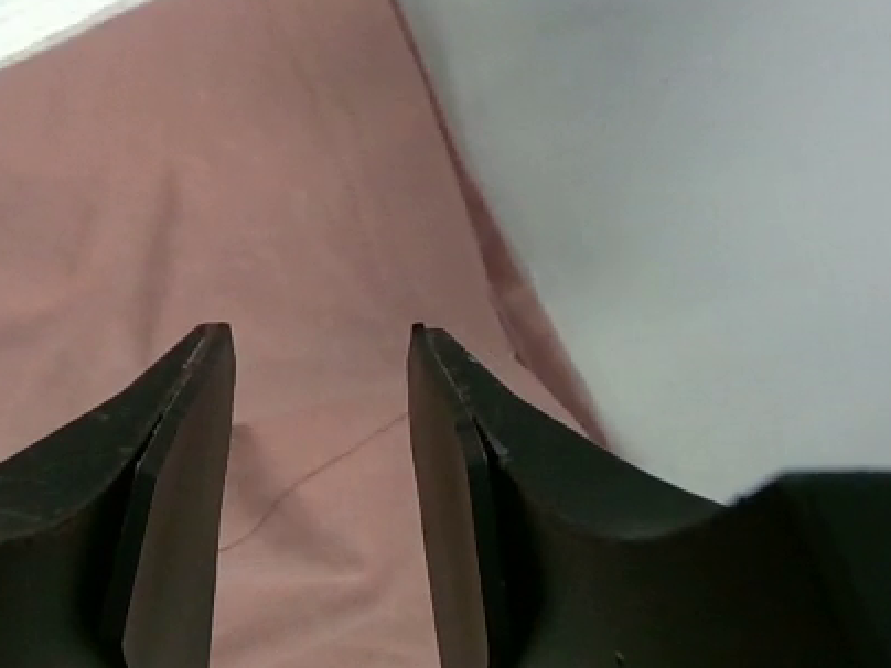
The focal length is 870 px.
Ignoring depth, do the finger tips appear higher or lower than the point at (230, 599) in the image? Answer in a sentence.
In the image, the finger tips appear higher than the point at (230, 599).
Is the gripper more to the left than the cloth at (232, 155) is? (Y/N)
N.
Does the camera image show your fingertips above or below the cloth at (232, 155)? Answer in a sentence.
In the camera image, the fingertips are below the cloth at (232, 155).
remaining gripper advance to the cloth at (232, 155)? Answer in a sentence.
Only counting the approach direction, the cloth at (232, 155) is forward of the fingertip plane by 7.5 cm.
